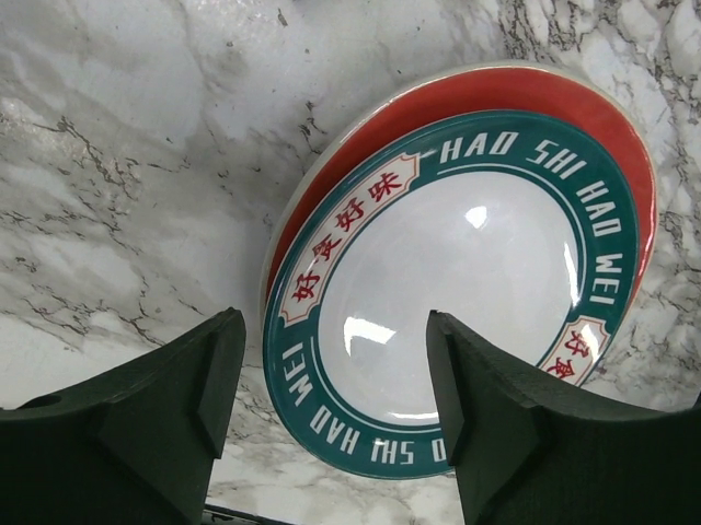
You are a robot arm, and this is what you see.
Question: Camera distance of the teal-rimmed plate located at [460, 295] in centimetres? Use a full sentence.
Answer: From the viewpoint of this photo, the teal-rimmed plate located at [460, 295] is 22.3 centimeters away.

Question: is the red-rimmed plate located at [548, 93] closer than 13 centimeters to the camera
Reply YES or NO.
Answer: NO

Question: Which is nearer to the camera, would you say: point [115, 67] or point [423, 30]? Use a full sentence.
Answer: Of point [115, 67] and point [423, 30], the camera is closer to point [115, 67].

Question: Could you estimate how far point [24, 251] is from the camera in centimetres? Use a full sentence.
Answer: The z-distance from the camera to point [24, 251] is 17.1 centimeters.

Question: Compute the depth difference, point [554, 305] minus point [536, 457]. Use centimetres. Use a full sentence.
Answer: Along the depth axis, point [554, 305] lies beyond point [536, 457] by 18.0 centimeters.

